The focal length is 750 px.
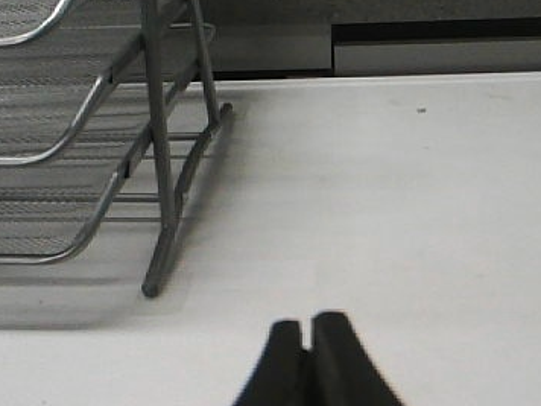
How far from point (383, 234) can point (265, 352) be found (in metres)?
0.400

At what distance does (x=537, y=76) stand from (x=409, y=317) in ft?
1.277

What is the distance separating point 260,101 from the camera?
70.5cm

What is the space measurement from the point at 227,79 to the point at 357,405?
70.1cm

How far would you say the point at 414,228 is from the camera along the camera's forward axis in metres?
0.493

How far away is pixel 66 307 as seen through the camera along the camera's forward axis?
1.470 ft

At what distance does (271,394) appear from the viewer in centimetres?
8.9

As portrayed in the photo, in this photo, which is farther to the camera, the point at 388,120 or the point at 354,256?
the point at 388,120

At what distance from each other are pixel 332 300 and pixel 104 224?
184 mm

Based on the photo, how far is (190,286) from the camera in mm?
457

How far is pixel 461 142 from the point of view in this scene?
0.600 meters

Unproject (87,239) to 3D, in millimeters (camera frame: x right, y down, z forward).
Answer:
(-99, 20, 414)

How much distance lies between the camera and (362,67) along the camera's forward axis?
0.747 meters

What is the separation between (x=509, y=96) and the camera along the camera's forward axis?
670mm

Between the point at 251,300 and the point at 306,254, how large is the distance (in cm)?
5.5

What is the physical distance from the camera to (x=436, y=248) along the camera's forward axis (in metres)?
0.471

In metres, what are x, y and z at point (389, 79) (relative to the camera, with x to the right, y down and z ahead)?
(0.118, -0.121, 0.729)

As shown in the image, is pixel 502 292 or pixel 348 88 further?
pixel 348 88

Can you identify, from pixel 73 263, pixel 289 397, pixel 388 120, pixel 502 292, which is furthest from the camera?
pixel 388 120

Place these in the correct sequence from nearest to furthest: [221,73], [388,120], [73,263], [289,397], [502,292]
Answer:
[289,397]
[502,292]
[73,263]
[388,120]
[221,73]

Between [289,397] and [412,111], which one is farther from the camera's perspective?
[412,111]

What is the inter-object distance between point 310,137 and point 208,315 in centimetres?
24.1

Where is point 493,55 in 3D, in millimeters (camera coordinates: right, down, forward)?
(219, -145, 723)
